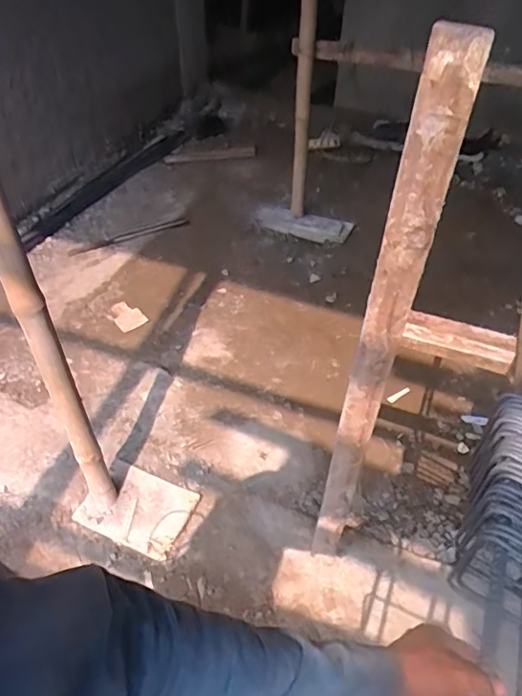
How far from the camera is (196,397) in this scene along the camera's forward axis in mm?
1882

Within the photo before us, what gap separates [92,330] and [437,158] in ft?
5.651

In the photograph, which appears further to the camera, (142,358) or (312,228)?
(312,228)

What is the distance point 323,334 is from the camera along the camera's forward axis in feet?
7.031

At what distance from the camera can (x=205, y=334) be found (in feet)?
6.819

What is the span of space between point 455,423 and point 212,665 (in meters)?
1.666

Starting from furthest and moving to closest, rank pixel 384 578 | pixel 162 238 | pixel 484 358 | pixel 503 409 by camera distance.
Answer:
1. pixel 162 238
2. pixel 384 578
3. pixel 484 358
4. pixel 503 409

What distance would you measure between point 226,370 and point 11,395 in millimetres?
729

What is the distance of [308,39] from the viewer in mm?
2034

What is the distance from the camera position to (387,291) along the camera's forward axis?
76.3cm

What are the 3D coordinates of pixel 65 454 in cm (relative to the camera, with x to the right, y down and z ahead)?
(-57.7, 31.4, 161.8)

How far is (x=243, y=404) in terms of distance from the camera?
1881mm

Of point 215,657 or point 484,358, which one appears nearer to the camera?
point 215,657

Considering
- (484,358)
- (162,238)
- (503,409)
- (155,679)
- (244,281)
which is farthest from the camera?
(162,238)

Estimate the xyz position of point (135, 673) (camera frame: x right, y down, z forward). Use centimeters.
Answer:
(-8.1, 21.0, 35.4)

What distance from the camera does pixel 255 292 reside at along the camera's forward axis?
7.460 ft

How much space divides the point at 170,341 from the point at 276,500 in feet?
2.506

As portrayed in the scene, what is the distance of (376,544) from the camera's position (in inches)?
58.11

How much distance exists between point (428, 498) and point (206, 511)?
2.199 ft

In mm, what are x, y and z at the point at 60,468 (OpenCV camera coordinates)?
(-584, 352, 1598)

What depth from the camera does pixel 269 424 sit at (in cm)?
184.6

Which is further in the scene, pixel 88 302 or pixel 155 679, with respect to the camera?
pixel 88 302

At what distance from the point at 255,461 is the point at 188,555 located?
0.357 m
